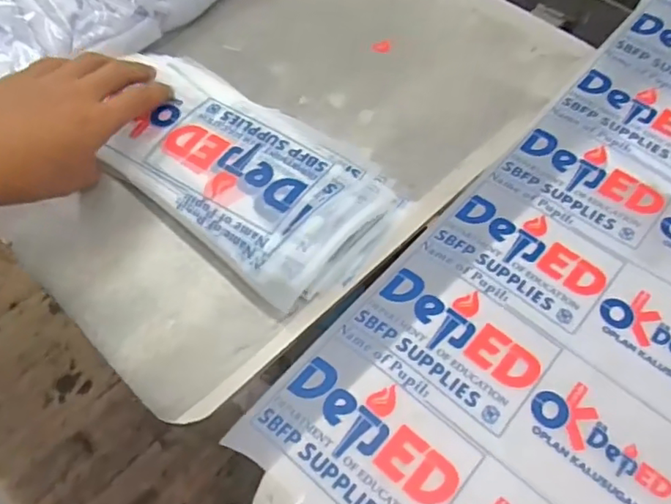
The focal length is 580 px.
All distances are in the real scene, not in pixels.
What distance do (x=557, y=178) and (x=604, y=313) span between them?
13.0 cm

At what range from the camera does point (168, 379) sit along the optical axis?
1.280 ft

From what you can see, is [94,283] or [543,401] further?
[94,283]

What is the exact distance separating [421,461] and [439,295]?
12.2 cm

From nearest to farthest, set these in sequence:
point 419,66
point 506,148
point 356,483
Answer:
point 356,483
point 506,148
point 419,66

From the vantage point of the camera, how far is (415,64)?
57.6 cm

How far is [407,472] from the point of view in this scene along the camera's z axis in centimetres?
36.0

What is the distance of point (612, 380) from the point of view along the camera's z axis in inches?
15.69

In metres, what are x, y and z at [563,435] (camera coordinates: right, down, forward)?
(0.148, 0.119, 0.377)

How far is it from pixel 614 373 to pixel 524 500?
114mm

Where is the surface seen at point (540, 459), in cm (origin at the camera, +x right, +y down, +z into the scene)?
(13.1, 13.2, 36.8)

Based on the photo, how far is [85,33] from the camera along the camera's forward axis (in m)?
0.502

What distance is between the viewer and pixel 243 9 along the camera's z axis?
616 millimetres

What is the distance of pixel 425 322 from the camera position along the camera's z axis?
0.420m

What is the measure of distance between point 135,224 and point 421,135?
26.0 centimetres

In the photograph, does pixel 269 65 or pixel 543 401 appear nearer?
pixel 543 401

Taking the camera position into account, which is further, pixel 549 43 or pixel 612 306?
pixel 549 43

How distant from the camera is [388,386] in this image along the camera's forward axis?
391mm

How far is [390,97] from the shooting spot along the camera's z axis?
1.817 feet

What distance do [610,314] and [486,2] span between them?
394 millimetres

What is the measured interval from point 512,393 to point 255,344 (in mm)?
179

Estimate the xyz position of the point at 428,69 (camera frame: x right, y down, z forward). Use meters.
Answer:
(0.093, -0.181, 0.574)

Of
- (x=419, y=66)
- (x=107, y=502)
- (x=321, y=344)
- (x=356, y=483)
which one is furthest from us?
(x=107, y=502)
